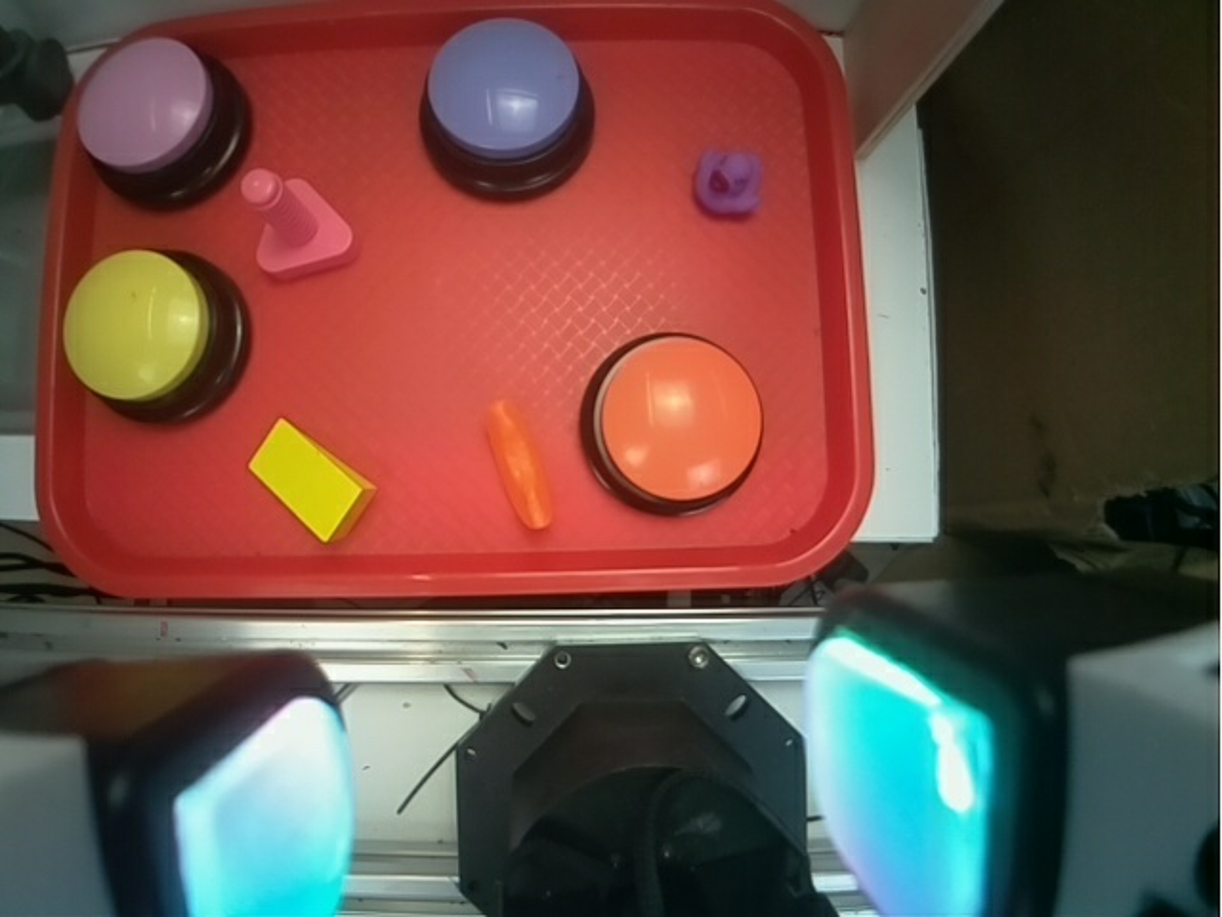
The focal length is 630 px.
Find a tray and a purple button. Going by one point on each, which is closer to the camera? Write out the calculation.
Tray: at (821, 285), depth: about 31.5 cm
Purple button: at (505, 104), depth: about 28.3 cm
Depths: 28.3 < 31.5
Closer: purple button
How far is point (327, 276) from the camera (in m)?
0.311
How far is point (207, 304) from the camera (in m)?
0.286
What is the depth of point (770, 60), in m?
0.325
